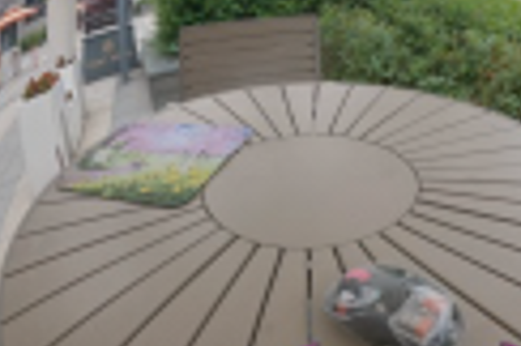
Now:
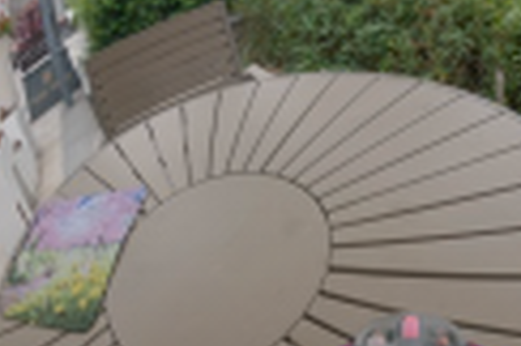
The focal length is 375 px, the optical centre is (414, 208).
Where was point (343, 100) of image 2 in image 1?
[427, 110]
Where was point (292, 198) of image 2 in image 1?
[387, 158]
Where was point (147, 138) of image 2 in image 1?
[248, 100]
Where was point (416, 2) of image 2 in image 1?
[480, 63]
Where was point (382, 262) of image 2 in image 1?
[459, 205]
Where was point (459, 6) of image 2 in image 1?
[517, 74]
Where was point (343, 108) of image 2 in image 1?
[428, 115]
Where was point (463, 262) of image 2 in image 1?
[520, 217]
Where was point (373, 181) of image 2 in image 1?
[453, 160]
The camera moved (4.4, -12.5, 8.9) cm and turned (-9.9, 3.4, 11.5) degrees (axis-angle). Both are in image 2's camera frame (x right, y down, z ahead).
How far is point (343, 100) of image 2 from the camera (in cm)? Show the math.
In image 1: (427, 110)
Lens distortion: small
Corrected for the turn = (427, 110) rotated by (9.9, -3.4, -11.5) degrees = (377, 39)
Disparity in y = 39 − 100 = -61 px
Pixels from centre = 39 − 208 = -169 px
Depth = (focal length × move down − pixels from centre × move ahead) ÷ disparity = (375 × (-12.5) − (-169) × 8.9) ÷ (-61) = (-4687.5 − (-1504.1)) ÷ (-61) = -3183.4 ÷ (-61) = 52.2 cm
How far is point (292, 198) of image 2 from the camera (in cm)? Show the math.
In image 1: (387, 158)
Lens distortion: small
Corrected for the turn = (387, 158) rotated by (9.9, -3.4, -11.5) degrees = (347, 99)
Disparity in y = 99 − 198 = -99 px
Pixels from centre = 99 − 208 = -109 px
Depth = (focal length × move down − pixels from centre × move ahead) ÷ disparity = (375 × (-12.5) − (-109) × 8.9) ÷ (-99) = (-4687.5 − (-970.1)) ÷ (-99) = -3717.4 ÷ (-99) = 37.5 cm
